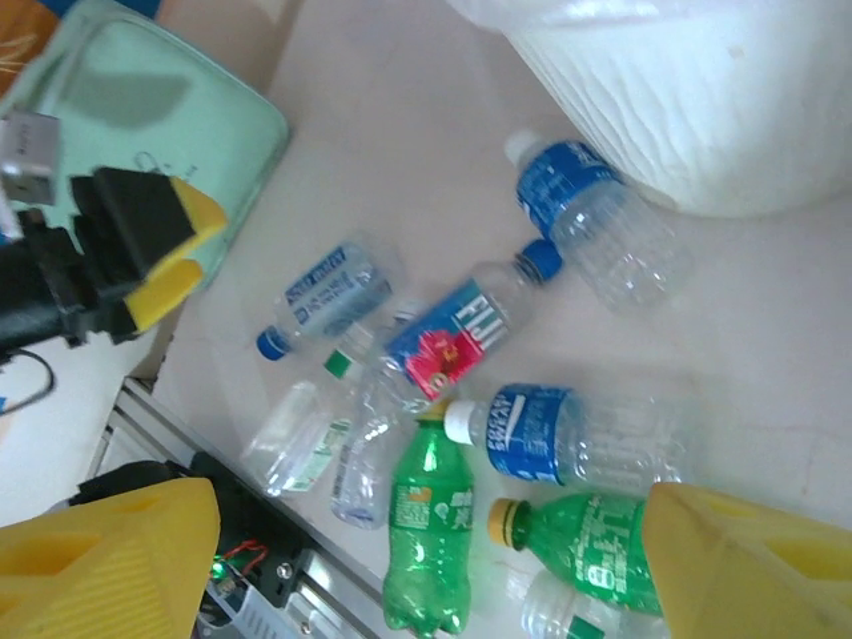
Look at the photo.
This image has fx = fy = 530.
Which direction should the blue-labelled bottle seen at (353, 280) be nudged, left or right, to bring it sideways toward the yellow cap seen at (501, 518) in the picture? Right.
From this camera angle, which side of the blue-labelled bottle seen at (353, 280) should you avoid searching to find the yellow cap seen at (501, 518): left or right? Left.
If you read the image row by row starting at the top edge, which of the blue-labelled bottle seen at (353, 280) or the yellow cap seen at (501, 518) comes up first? The blue-labelled bottle.
